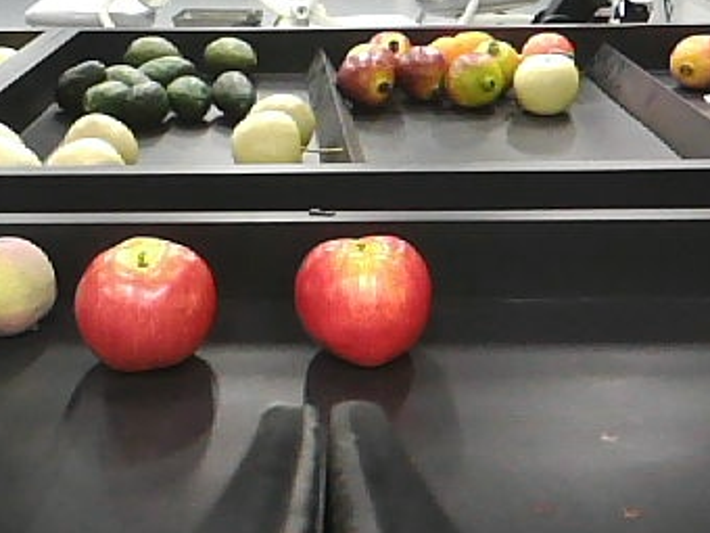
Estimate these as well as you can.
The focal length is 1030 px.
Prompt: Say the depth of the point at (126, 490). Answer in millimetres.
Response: 604

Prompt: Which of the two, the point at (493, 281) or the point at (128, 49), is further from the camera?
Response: point at (128, 49)

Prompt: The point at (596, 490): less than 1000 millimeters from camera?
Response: yes

